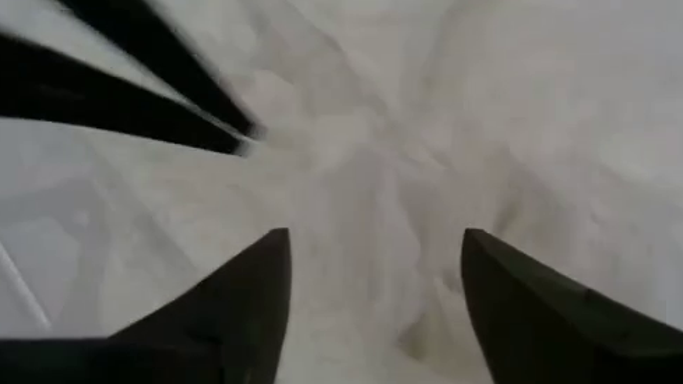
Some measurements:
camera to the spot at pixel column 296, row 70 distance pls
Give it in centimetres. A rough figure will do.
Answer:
It's roughly 22cm from the lens.
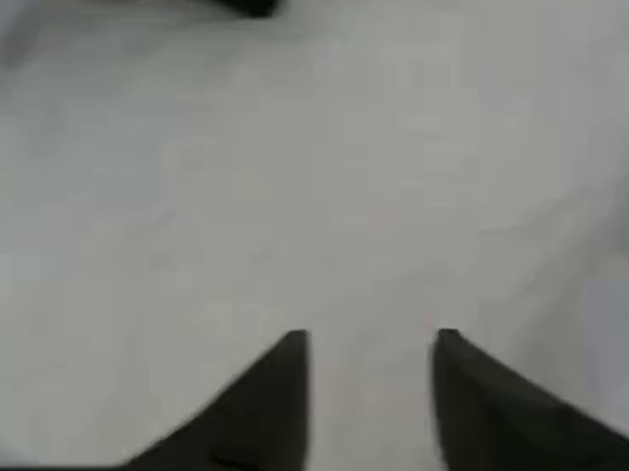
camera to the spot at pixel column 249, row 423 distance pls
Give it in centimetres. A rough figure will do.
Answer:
It's roughly 7cm from the lens.
